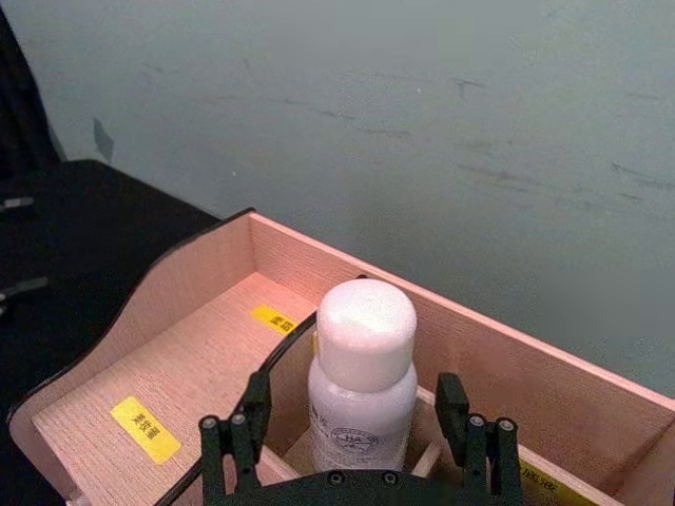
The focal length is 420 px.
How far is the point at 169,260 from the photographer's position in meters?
0.267

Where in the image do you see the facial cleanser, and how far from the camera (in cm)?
(361,370), 14.1 cm

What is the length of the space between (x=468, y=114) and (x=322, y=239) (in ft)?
0.715

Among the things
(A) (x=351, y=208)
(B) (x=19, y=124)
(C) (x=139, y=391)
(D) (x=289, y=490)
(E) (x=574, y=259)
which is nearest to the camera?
(D) (x=289, y=490)

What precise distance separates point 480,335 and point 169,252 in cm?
19.5

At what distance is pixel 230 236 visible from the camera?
30.1 centimetres

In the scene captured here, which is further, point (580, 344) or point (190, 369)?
point (580, 344)

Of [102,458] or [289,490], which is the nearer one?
[289,490]

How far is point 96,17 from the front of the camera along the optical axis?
0.534 metres

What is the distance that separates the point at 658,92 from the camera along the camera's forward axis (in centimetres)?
22.6

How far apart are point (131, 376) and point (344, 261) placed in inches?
5.87

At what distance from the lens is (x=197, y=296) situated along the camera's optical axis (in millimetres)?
298

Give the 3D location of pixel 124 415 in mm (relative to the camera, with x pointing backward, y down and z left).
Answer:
(-231, 91, 118)

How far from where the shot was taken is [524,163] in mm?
289

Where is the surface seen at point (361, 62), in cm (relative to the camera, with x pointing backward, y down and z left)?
(-33.1, -15.3, -2.1)

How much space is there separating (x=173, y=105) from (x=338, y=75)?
0.886 ft

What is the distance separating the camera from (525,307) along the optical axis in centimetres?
34.2

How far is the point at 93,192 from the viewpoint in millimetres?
638
